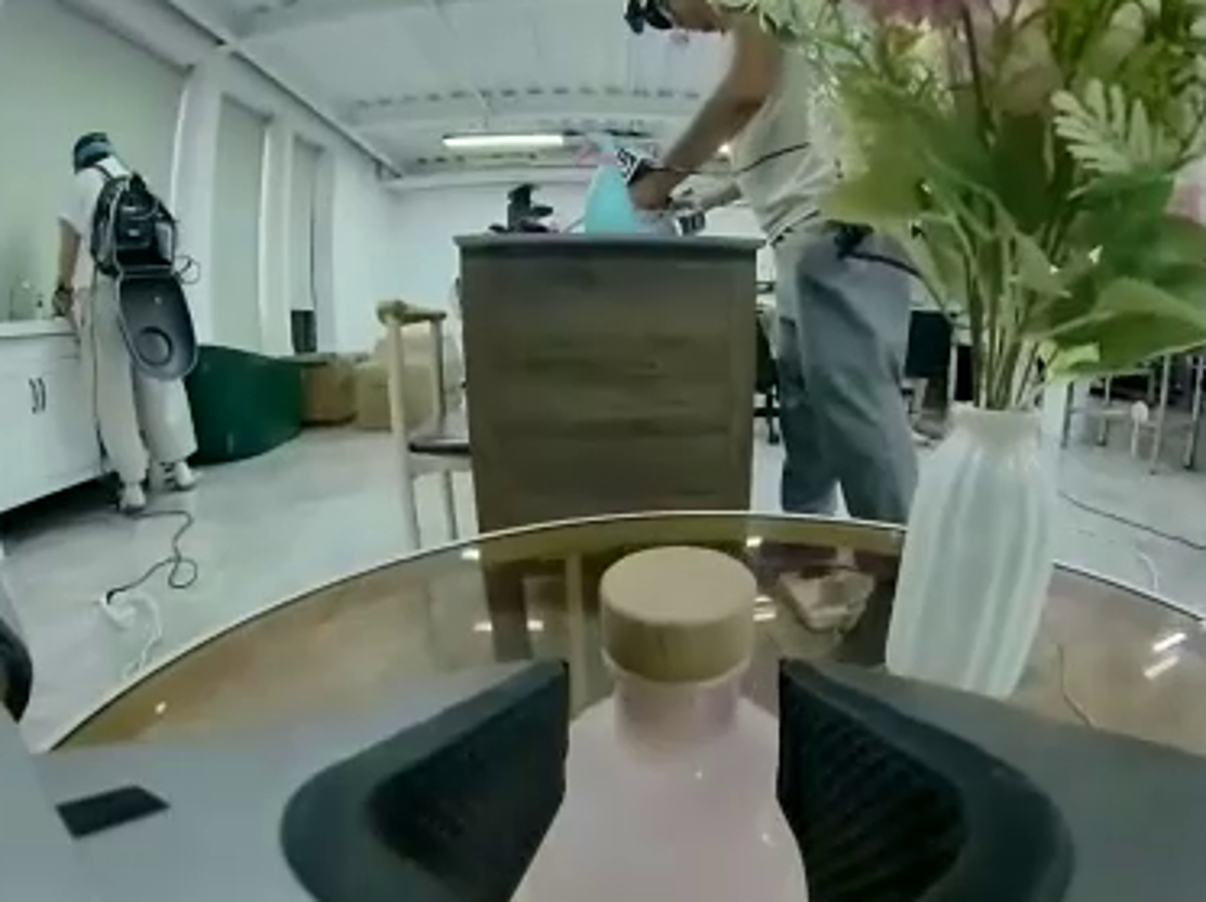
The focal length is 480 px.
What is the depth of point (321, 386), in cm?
303.7
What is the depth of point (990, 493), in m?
0.152
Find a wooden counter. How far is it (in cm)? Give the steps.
Position in the image: (612, 379)
Opposite edges: (468, 384), (752, 369)
Size in pixels = √((752 - 468)² + (384 - 369)²) = 284 px
Physical size ≈ 44.7 cm
Depth = focal length × physical size / size in pixels = 480 × 44.7 / 284 = 75.5 cm
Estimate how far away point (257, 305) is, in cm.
297.9
